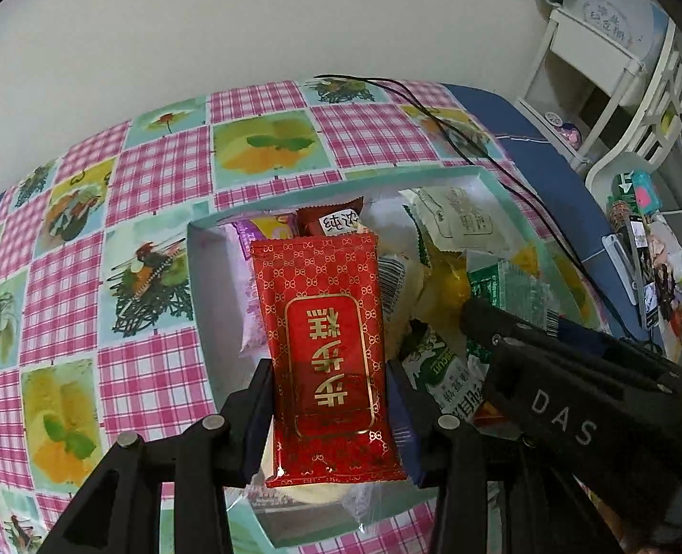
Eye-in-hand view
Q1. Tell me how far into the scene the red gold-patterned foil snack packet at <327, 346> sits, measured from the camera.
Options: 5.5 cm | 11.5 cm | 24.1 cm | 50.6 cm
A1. 11.5 cm

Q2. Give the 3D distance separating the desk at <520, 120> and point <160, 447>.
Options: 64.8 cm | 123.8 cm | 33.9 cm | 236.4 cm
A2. 64.8 cm

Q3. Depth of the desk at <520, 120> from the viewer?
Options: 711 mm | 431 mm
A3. 431 mm

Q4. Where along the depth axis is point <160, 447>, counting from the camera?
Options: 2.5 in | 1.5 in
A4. 2.5 in

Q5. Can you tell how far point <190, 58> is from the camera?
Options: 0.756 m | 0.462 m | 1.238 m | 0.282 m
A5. 0.282 m

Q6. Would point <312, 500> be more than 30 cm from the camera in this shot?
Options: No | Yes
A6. No

